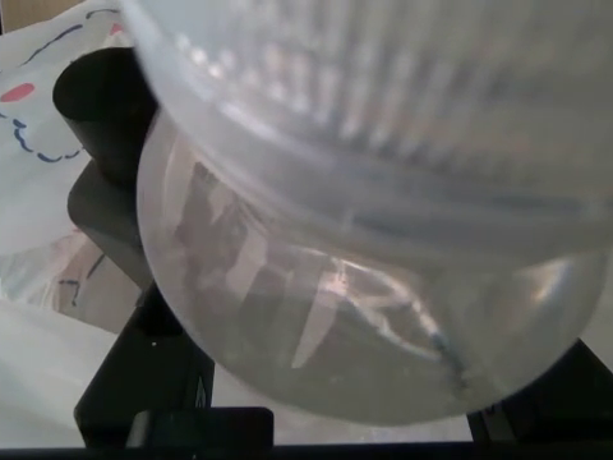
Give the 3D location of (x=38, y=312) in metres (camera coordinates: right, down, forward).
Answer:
(-0.140, 0.043, 0.211)

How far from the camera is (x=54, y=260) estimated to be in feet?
0.715

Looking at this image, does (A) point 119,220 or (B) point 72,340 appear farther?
(B) point 72,340

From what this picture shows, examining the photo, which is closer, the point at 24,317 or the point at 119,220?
the point at 119,220

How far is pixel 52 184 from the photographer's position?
0.627 feet

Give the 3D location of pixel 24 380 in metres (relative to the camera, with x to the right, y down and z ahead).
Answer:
(-0.138, 0.074, 0.197)

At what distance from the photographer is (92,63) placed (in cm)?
13.0

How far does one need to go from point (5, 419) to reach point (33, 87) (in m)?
0.153

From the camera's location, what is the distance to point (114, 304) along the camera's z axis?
22.1 centimetres

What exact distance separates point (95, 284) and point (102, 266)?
1.1 cm

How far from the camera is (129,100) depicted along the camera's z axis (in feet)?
0.408

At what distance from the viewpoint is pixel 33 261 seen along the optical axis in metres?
0.212

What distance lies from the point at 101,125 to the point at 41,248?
0.413ft

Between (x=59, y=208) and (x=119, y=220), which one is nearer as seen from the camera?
(x=119, y=220)

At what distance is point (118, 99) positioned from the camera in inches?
4.88

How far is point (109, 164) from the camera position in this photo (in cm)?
13.3
